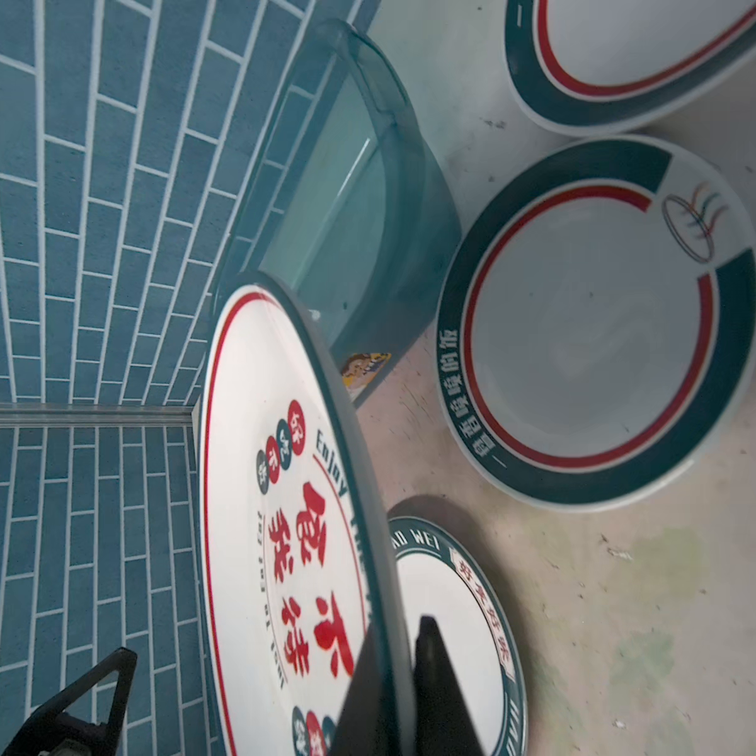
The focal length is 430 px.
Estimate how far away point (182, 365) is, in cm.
85.4
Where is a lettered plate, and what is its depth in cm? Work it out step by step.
Pixel: (599, 332)
Edges: (475, 221), (721, 422)
Span in pixels = √((721 − 475)² + (422 − 221)²) = 318 px
Actual span ≈ 17.4 cm
Distance from the camera = focal length × actual span ÷ span in pixels = 430 × 17.4 ÷ 318 = 23.5 cm
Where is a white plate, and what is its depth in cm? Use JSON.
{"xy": [444, 586], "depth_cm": 31.1}
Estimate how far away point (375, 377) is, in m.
0.368
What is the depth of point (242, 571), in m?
0.200
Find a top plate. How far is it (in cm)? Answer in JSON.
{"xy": [608, 61], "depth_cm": 22.4}
